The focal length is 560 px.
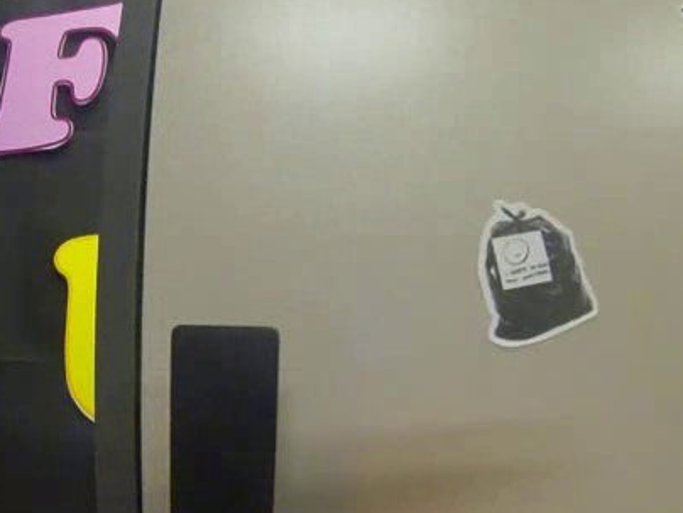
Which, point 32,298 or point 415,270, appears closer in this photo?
point 415,270

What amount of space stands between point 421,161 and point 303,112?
4.8cm

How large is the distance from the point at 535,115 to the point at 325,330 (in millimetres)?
126

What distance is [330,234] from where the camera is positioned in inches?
7.42

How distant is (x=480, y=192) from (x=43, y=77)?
0.861 metres

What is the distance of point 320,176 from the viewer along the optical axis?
0.632 ft

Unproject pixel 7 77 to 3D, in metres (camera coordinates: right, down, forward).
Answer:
(-0.553, -0.377, 0.770)

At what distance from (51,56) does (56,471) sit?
2.565 feet

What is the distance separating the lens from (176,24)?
20.6 centimetres

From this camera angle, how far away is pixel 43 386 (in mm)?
673

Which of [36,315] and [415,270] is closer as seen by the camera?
[415,270]

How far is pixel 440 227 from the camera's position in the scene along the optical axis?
0.625 ft

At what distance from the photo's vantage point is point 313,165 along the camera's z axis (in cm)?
19.3

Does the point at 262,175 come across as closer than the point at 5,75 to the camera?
Yes

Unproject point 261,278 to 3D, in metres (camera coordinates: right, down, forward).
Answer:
(-0.027, 0.008, 0.184)

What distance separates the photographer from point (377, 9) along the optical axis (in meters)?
0.209

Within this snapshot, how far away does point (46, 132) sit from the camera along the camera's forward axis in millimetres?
754
